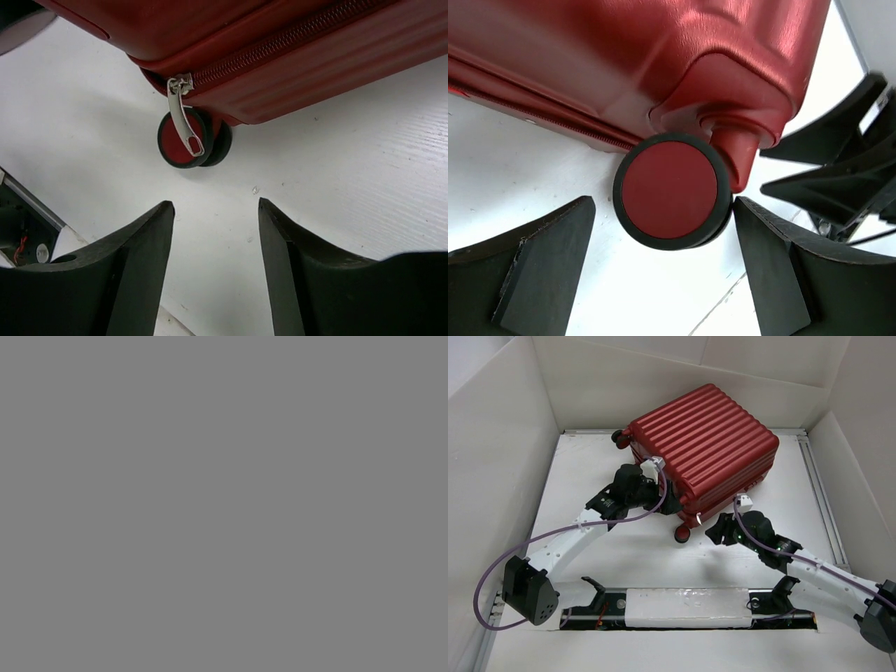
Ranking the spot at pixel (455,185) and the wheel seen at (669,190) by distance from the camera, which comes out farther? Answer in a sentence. When the spot at pixel (455,185) and the wheel seen at (669,190) are compared by camera distance, the farther is the spot at pixel (455,185).
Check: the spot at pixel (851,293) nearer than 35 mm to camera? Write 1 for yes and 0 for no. 0
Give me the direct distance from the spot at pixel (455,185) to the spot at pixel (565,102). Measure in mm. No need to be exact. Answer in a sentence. The distance separating the spot at pixel (455,185) and the spot at pixel (565,102) is roughly 174 mm.
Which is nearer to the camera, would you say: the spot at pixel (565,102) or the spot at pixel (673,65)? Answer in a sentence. In this photo, of the spot at pixel (565,102) and the spot at pixel (673,65), the one closer to the camera is the spot at pixel (673,65).
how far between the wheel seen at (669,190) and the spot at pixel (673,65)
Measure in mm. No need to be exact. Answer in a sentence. The straight-line distance between the wheel seen at (669,190) and the spot at pixel (673,65) is 56 mm.
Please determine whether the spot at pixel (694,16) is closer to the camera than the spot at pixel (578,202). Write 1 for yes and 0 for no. 1
